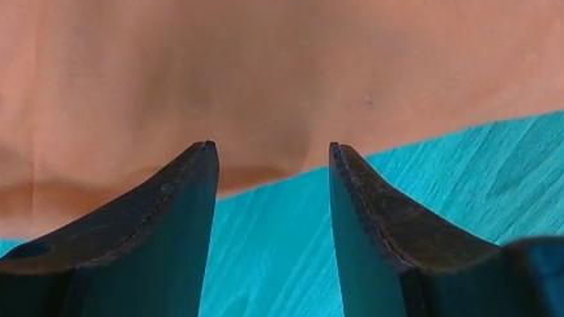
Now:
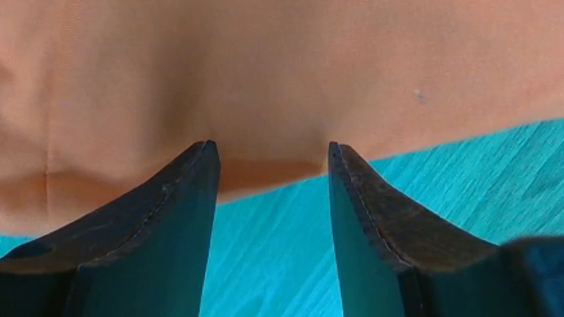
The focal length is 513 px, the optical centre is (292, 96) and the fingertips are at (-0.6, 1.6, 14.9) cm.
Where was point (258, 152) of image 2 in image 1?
[225, 158]
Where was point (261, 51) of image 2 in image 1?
[217, 66]
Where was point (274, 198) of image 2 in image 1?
[246, 201]
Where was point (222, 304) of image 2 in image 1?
[209, 304]
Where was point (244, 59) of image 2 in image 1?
[203, 74]
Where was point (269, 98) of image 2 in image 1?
[229, 109]
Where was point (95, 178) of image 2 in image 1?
[78, 185]
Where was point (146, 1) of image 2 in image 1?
[110, 27]
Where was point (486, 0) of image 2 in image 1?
[419, 11]
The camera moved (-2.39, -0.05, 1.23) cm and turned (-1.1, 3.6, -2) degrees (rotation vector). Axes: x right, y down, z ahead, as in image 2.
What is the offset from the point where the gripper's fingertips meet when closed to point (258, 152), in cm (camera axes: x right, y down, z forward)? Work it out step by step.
In image 1: (225, 158)
Lens distortion: small
With the camera's turn undone = (225, 158) rotated by (1.1, -3.6, 2) degrees = (190, 146)
Parallax in x = 190 - 258 = -68 px
Pixels from centre = 190 - 292 = -102 px
Depth = (focal length × move right - pixels from centre × move ahead) / parallax = (513 × (-2.39) - (-102) × 1.23) / (-68) = (-1226.07 - (-125.46)) / (-68) = -1100.61 / (-68) = 16.2 cm
Right of the camera = (x - centre x) × depth / focal length = (258 - 292) × 16.2 / 513 = -1.1 cm
Down from the camera = (y - centre y) × depth / focal length = (152 - 96) × 16.2 / 513 = 1.8 cm
Offset = (right, down, depth) - fingertips = (-1.1, 1.8, 16.2) - (-0.6, 1.6, 14.9) = (-0.5, 0.2, 1.3) cm
Would the fingertips close on that exact spot? maybe
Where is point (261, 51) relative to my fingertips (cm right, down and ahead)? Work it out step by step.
In image 1: (217, 66)
Lens distortion: small
With the camera's turn undone = (217, 66) rotated by (1.1, -3.6, 2) degrees = (185, 53)
Parallax in x = 185 - 261 = -76 px
Pixels from centre = 185 - 292 = -107 px
Depth = (focal length × move right - pixels from centre × move ahead) / parallax = (513 × (-2.39) - (-107) × 1.23) / (-76) = (-1226.07 - (-131.61)) / (-76) = -1094.46 / (-76) = 14.4 cm
Right of the camera = (x - centre x) × depth / focal length = (261 - 292) × 14.4 / 513 = -0.9 cm
Down from the camera = (y - centre y) × depth / focal length = (51 - 96) × 14.4 / 513 = -1.3 cm
Offset = (right, down, depth) - fingertips = (-0.9, -1.3, 14.4) - (-0.6, 1.6, 14.9) = (-0.3, -2.9, -0.5) cm
Would the fingertips close on that exact spot? no
